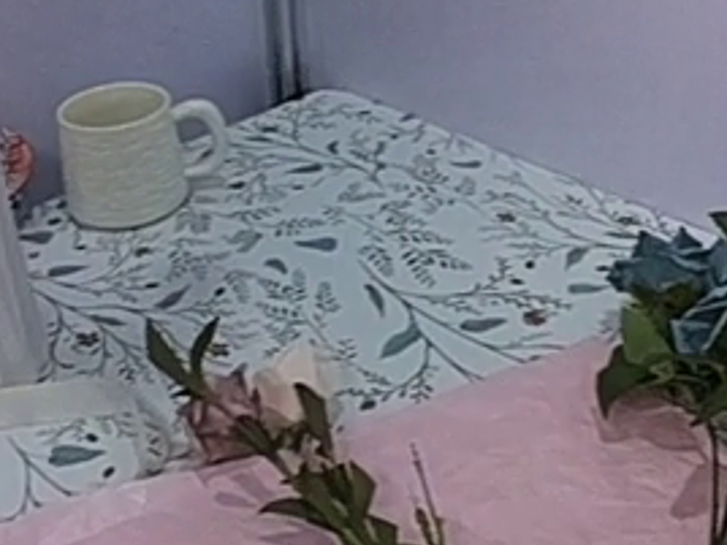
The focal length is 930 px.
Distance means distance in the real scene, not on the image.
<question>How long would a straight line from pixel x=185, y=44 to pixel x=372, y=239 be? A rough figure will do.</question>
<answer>roughly 318 mm</answer>
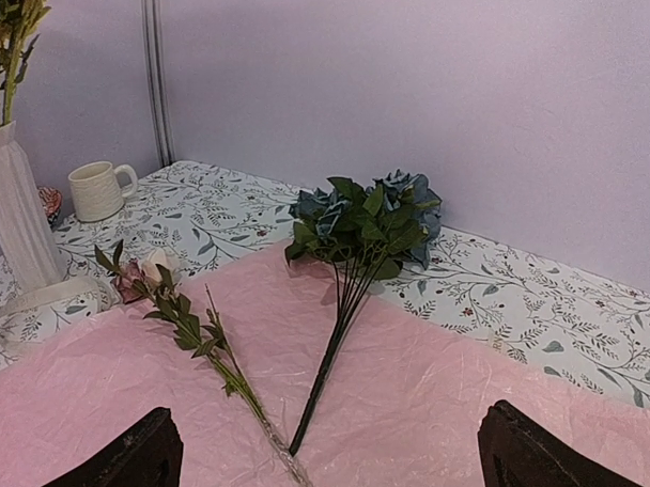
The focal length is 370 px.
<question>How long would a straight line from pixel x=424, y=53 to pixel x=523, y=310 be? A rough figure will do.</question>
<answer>roughly 377 mm</answer>
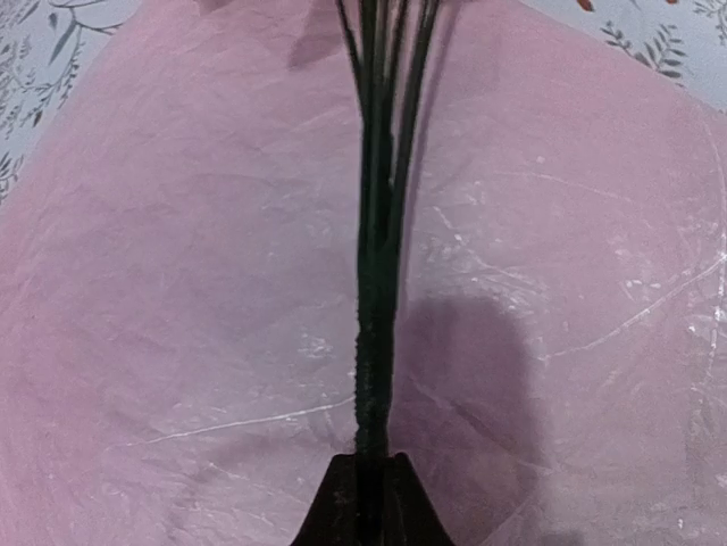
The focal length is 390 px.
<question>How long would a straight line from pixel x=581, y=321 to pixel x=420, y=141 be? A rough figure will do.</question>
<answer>roughly 68 mm</answer>
